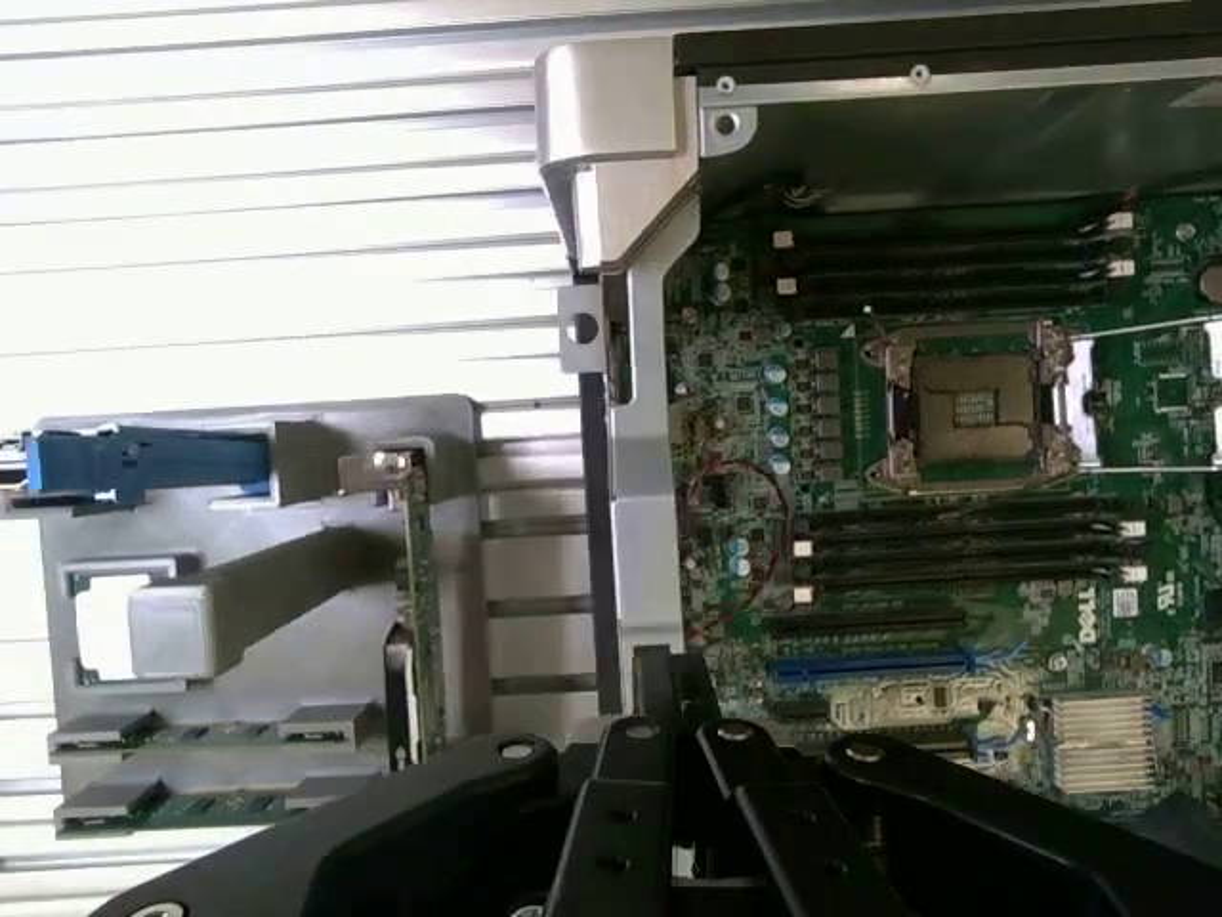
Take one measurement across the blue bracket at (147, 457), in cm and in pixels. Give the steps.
Physical span ≈ 2.1 cm
Opposite edges: (147, 428), (147, 491)
Span in pixels = 491 - 428 = 63 px
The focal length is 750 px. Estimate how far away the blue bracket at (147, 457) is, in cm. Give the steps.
Distance = focal length × physical span / span in pixels = 750 × 2.1 / 63 = 25.0 cm
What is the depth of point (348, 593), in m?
0.363
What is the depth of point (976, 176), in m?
0.309
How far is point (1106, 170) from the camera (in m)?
0.305
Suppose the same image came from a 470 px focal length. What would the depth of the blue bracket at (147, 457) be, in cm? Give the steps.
Distance = focal length × physical span / span in pixels = 470 × 2.1 / 63 = 15.7 cm
